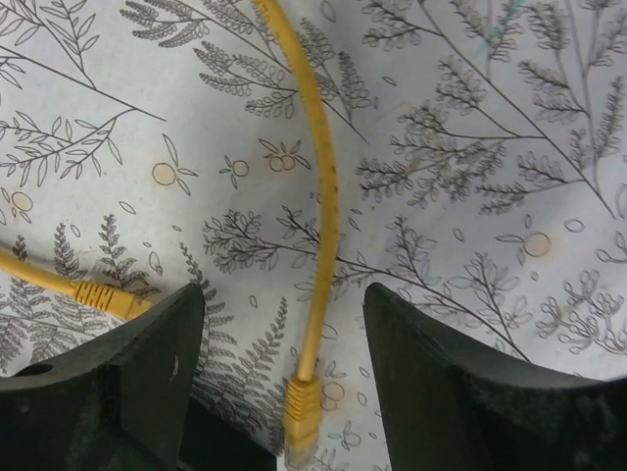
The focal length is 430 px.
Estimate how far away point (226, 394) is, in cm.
17.3
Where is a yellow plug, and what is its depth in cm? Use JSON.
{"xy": [303, 407], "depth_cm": 16.4}
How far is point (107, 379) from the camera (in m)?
0.071
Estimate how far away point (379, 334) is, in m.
0.122
